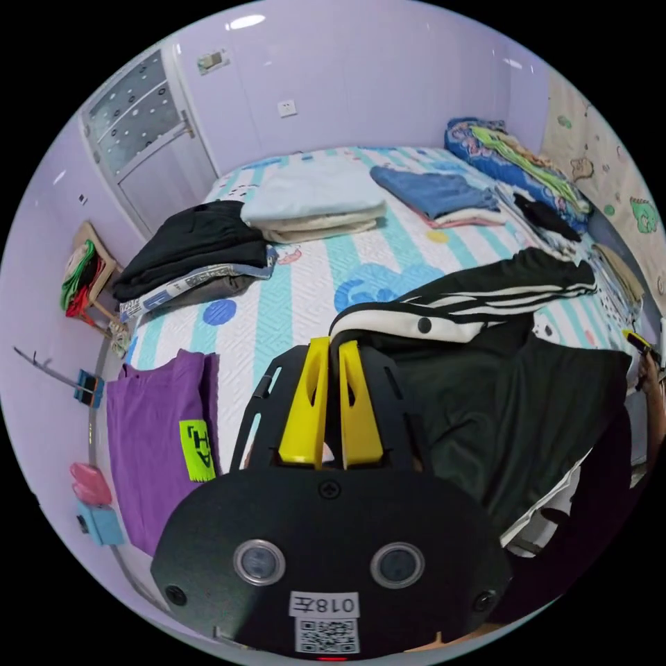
Q: What is the distance between the camera and the point at [292, 235]?
A: approximately 444 millimeters
Q: The point at [191, 202] — depth?
A: approximately 1095 millimeters
Q: how far apart the point at [331, 230] and the point at [393, 272]
A: approximately 193 millimeters
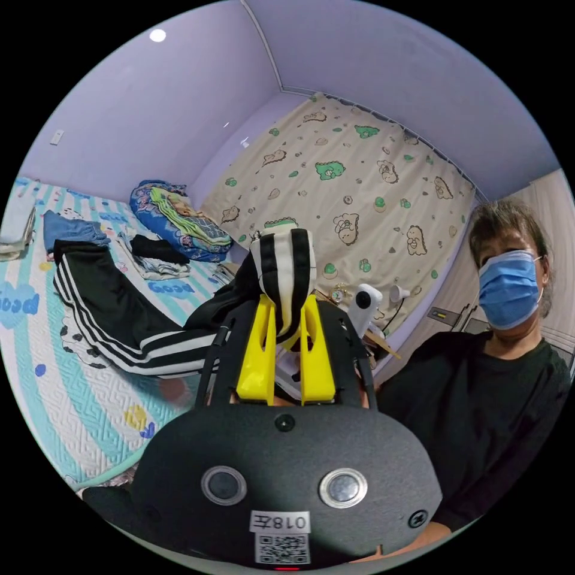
Q: What is the distance between the camera and the point at [260, 193]?
A: approximately 1407 millimeters
Q: The point at [232, 375] — depth?
A: approximately 66 millimeters
Q: how far apart the point at [374, 266] and the point at [260, 193]
A: approximately 1229 millimeters
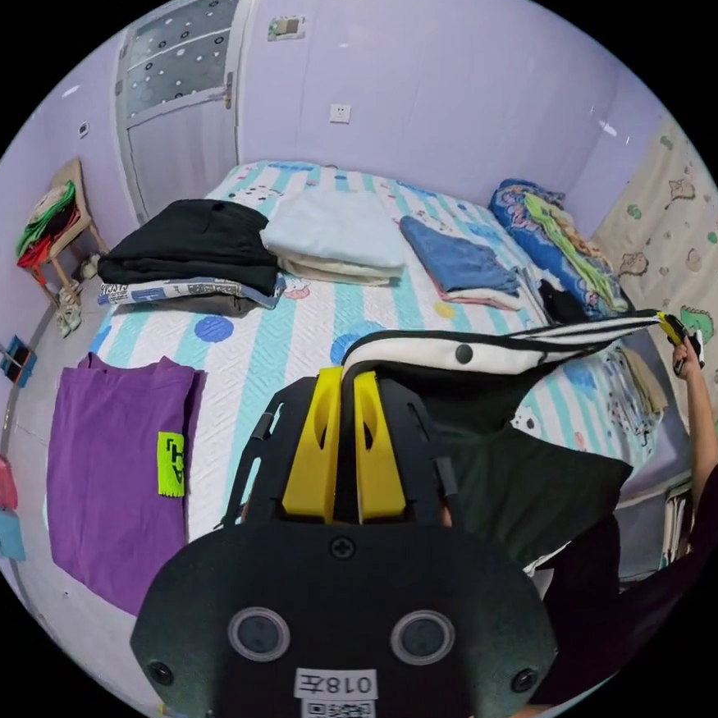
Q: What is the distance between the camera and the point at [305, 370]?
A: approximately 410 millimeters
Q: The point at [492, 299] — depth?
A: approximately 646 millimeters
Q: how far apart the point at [492, 299] and the point at [328, 327]
A: approximately 526 millimeters
